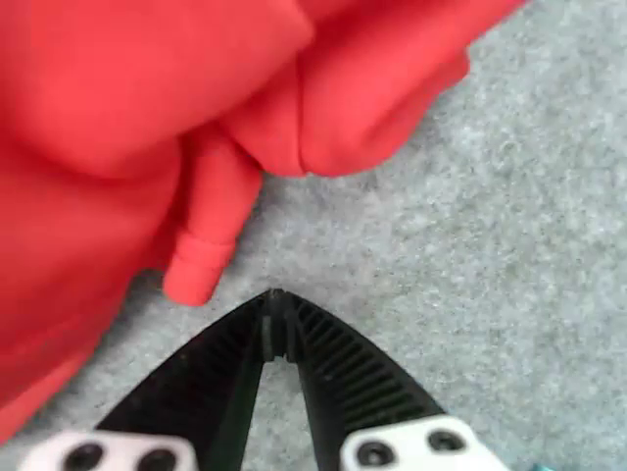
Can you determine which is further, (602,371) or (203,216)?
(602,371)

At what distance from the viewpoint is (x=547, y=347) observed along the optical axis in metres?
0.143

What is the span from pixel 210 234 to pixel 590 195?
0.378 feet

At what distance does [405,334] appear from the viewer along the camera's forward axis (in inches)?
5.38

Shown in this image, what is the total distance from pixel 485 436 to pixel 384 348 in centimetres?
4.7

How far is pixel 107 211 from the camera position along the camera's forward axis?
80 millimetres

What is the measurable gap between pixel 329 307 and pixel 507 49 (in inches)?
3.56

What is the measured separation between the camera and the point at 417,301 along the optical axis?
0.134 meters

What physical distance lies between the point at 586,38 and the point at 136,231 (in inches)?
5.28

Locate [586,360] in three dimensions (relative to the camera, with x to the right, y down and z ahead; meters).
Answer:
(0.090, 0.040, 0.147)

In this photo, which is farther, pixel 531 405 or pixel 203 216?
pixel 531 405

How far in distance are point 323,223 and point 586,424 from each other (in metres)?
0.116

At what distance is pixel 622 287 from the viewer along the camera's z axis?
0.468 ft

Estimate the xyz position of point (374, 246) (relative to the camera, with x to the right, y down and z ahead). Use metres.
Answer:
(0.018, 0.003, 0.130)

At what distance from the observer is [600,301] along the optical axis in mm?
143

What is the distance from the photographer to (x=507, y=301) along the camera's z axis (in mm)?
138

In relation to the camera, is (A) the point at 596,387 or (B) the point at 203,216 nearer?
(B) the point at 203,216

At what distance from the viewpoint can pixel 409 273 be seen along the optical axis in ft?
0.433

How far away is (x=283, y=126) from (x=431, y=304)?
0.246 feet

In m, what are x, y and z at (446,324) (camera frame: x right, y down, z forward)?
(0.041, 0.027, 0.136)

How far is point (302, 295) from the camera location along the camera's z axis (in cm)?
13.1
